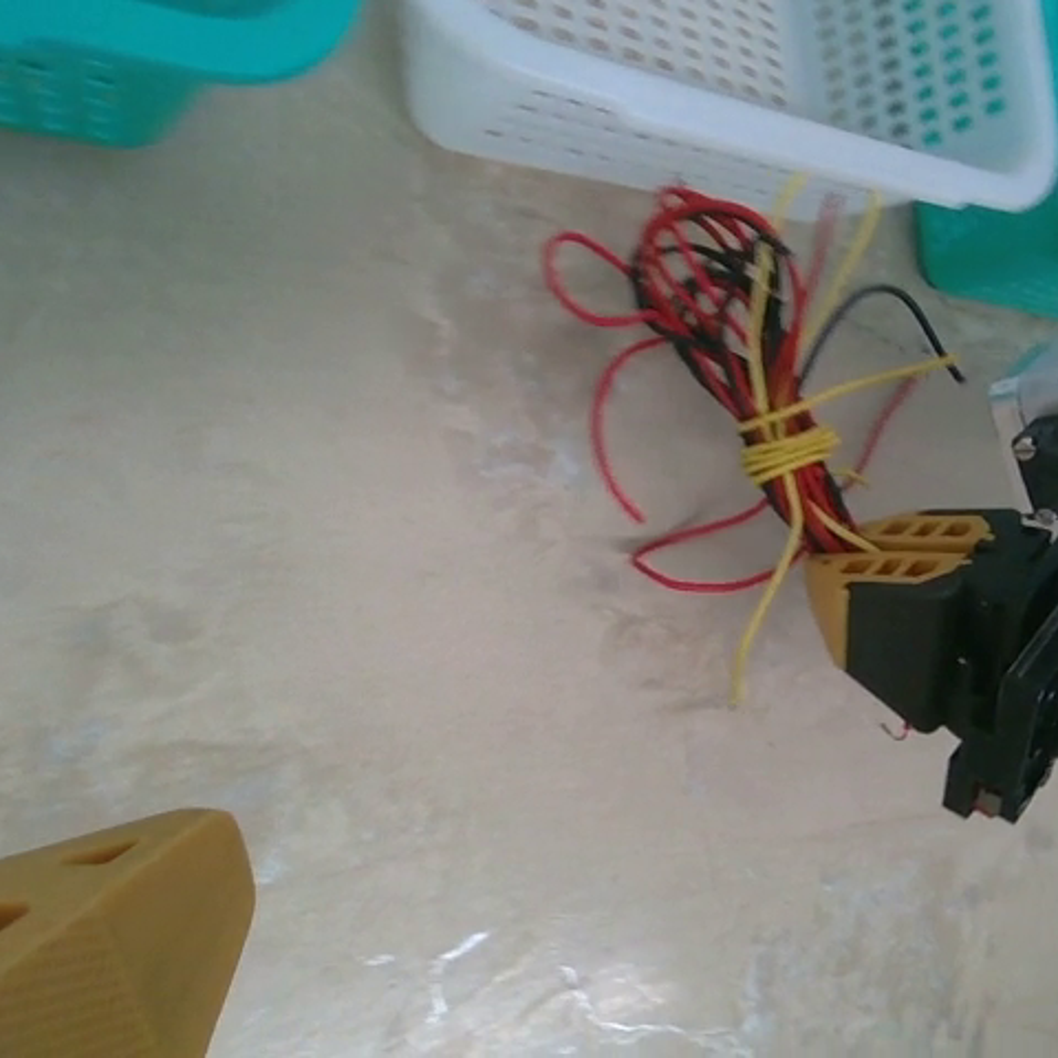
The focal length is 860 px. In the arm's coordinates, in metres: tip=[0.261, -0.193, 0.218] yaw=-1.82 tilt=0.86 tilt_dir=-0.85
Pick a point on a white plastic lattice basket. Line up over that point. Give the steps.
White plastic lattice basket: at (688, 122)
Spot straight below the gripper: (299, 756)
Offset right in the picture ≈ 0.066 m
Offset up in the picture ≈ 0.177 m
Picture right, in the arm's axes = (cos(yaw), sin(yaw)) = (cos(-1.82), sin(-1.82)) = (-0.247, -0.969)
Picture up, in the arm's axes = (-sin(yaw), cos(yaw)) = (0.969, -0.247)
Move = offset right × picture right + offset up × picture up = 0.066 × (-0.247, -0.969) + 0.177 × (0.969, -0.247) = (0.155, -0.108) m
New position = tip + move = (0.261, -0.193) + (0.155, -0.108) = (0.416, -0.301) m
Distance to move = √(0.155² + (-0.108)²) = 0.189 m
Lined up to begin with (within 0.02 m)? 0.189 ≥ 0.02, so no
